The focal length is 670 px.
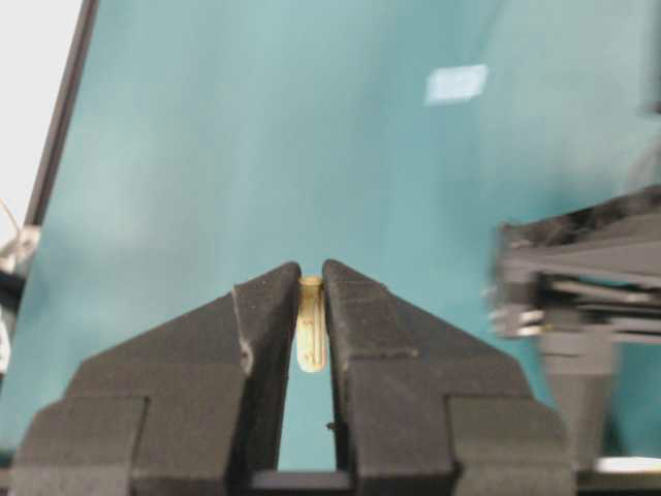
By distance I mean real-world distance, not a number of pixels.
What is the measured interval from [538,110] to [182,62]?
0.206 metres

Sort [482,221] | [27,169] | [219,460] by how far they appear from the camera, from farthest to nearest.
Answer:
[27,169], [482,221], [219,460]

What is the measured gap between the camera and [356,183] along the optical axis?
365mm

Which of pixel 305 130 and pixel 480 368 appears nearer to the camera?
pixel 480 368

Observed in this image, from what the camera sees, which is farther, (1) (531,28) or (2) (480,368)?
(1) (531,28)

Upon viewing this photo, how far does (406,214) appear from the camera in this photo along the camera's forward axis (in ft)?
1.170

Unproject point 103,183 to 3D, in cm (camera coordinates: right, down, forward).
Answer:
(-12.7, -4.2, 38.3)

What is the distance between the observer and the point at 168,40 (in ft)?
1.320

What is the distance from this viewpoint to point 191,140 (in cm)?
38.4

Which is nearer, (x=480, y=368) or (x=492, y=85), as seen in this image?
(x=480, y=368)

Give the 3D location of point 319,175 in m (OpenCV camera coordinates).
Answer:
(-0.004, -0.045, 0.369)

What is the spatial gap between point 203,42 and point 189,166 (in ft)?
0.260

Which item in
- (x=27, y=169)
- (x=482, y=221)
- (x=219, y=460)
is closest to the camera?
(x=219, y=460)

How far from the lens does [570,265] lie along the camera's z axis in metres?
0.268

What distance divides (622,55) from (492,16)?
0.074m

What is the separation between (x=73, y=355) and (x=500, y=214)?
238 millimetres

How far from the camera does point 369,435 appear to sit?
0.078 m

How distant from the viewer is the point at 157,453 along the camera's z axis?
0.077m

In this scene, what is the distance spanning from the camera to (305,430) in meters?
0.332

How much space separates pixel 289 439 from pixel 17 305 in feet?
0.563

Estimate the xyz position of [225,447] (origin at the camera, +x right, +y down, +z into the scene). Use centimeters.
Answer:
(-1.2, 2.3, 8.1)

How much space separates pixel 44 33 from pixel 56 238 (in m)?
0.134

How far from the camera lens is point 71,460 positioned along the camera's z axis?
0.078 meters
